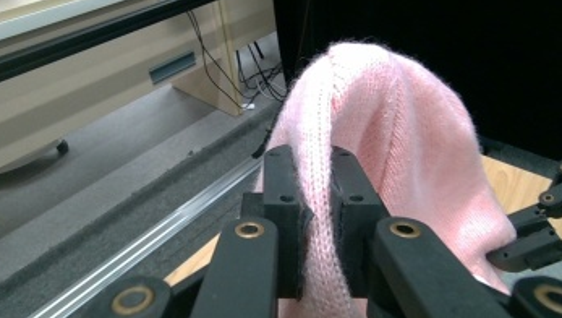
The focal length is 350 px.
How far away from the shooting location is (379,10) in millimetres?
1311

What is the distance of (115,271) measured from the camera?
1.108m

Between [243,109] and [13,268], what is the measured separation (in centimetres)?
111.4

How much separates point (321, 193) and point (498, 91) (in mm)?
1340

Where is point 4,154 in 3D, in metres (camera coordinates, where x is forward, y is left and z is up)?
(1.046, 0.850, 0.012)

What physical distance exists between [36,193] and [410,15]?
5.265ft

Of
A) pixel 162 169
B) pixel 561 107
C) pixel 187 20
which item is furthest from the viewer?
pixel 162 169

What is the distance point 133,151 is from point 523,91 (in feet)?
4.967

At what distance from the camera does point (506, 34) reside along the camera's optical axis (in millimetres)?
1081

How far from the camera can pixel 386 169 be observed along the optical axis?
153 millimetres

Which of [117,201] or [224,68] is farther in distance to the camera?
[224,68]

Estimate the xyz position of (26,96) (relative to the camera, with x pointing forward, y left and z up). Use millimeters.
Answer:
(1025, 765, 188)

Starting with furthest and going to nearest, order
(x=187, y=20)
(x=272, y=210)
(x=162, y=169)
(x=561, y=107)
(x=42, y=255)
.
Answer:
1. (x=162, y=169)
2. (x=187, y=20)
3. (x=42, y=255)
4. (x=561, y=107)
5. (x=272, y=210)

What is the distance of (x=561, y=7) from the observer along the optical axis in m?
0.960

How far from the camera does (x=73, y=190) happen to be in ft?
4.598

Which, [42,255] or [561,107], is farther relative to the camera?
[42,255]

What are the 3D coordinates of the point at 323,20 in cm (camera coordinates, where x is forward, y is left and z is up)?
(137.8, -16.5, 54.5)

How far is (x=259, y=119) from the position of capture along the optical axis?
5.561ft

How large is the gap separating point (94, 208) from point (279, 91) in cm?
103.9

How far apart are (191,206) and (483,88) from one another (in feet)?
3.648

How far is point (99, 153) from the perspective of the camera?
1.570 m

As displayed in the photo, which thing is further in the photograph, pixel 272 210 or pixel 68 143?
pixel 68 143

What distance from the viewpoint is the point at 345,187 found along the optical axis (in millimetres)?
87
